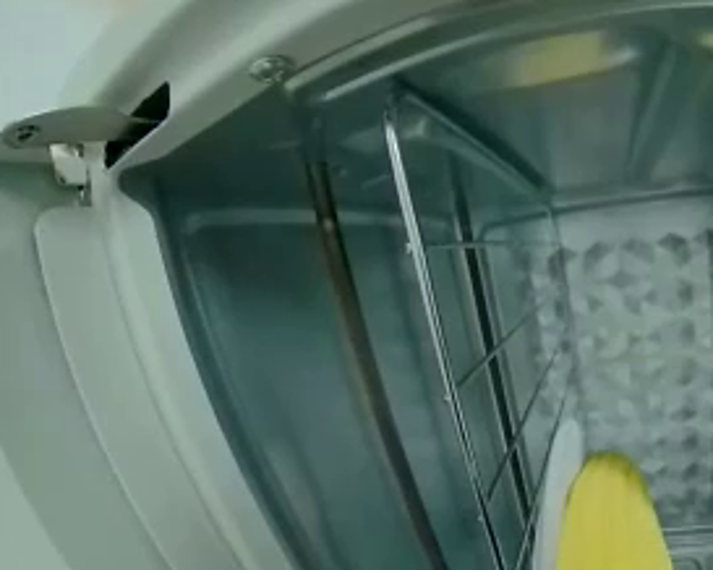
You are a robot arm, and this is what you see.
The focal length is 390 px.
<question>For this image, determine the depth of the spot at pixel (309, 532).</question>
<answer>About 11.6 cm</answer>
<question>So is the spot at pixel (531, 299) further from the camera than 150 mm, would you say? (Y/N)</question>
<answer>Y</answer>
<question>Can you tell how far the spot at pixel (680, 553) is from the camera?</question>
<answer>About 19.2 cm</answer>
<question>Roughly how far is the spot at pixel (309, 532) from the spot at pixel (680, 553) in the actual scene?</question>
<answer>About 31.1 cm</answer>
